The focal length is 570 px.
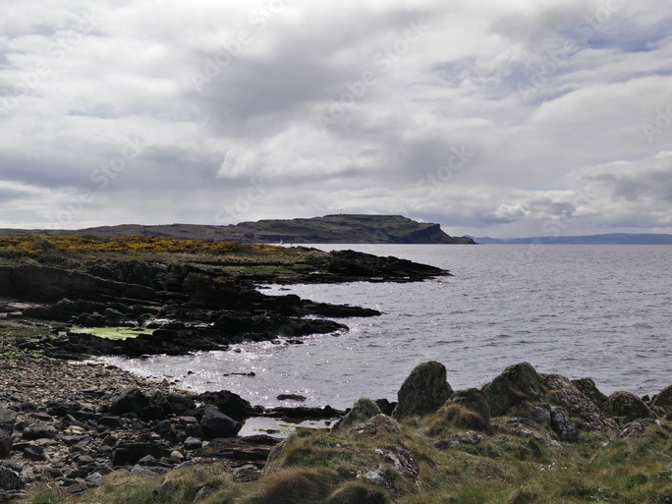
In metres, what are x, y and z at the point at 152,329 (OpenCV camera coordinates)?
(-14.27, 6.09, 43.67)

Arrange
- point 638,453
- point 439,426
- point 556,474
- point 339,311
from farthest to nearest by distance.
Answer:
point 339,311 > point 439,426 > point 638,453 > point 556,474

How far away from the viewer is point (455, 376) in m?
33.0

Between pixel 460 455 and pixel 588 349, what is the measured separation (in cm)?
3241

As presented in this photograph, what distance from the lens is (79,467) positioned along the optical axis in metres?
15.2

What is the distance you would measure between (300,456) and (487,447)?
194 inches

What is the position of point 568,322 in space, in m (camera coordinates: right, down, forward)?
(22.04, 6.86, 55.83)

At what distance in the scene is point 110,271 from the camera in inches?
2415

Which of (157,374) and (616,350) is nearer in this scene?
(157,374)

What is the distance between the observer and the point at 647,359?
38017 mm

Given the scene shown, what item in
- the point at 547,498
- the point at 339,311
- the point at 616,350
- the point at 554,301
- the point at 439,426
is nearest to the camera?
the point at 547,498

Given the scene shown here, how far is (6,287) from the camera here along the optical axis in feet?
168

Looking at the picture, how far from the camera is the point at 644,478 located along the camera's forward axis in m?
8.85

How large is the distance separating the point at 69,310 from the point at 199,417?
27.6 m

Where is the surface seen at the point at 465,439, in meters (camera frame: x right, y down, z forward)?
(3.20, 4.70, 14.33)

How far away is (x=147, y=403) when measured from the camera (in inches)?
885

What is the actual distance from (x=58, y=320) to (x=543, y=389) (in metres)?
37.0

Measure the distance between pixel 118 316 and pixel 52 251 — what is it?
36.6 metres

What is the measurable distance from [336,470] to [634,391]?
2412 cm

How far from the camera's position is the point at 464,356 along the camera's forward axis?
130ft

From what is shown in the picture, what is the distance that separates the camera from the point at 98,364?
3128 cm

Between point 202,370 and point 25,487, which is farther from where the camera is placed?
point 202,370

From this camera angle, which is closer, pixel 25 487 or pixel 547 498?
pixel 547 498
